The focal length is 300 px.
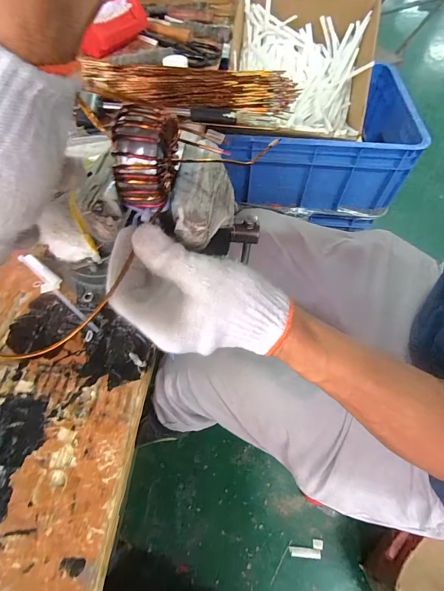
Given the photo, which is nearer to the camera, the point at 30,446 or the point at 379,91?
the point at 30,446

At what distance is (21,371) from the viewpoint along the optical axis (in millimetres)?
282

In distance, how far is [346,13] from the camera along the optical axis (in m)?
0.728

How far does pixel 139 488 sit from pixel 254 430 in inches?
27.12

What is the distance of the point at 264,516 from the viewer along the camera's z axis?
2.838 ft

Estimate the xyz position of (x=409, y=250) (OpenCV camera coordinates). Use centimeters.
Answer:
(30.2, -7.3, 48.8)

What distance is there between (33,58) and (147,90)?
47.7cm

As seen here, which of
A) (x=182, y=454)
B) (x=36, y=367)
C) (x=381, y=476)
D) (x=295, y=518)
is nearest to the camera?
(x=36, y=367)

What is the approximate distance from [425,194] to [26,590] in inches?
80.60

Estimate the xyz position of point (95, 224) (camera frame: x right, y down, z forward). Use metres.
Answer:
(-0.097, -0.054, 0.231)

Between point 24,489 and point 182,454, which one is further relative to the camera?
point 182,454

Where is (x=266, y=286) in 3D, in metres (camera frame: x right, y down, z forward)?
(0.034, -0.007, 0.229)

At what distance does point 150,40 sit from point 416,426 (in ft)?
2.929

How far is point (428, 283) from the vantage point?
17.78 inches

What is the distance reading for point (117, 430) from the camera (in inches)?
10.07

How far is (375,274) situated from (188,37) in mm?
677

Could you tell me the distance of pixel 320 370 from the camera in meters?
0.243

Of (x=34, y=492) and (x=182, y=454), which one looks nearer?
(x=34, y=492)

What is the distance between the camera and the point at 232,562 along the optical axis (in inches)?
32.04

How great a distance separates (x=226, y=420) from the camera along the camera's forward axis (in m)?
0.412

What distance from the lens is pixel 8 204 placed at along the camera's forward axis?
0.143m

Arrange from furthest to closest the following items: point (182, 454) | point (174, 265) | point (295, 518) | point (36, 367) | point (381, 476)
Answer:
point (182, 454)
point (295, 518)
point (381, 476)
point (36, 367)
point (174, 265)

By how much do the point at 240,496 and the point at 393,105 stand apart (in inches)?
49.09
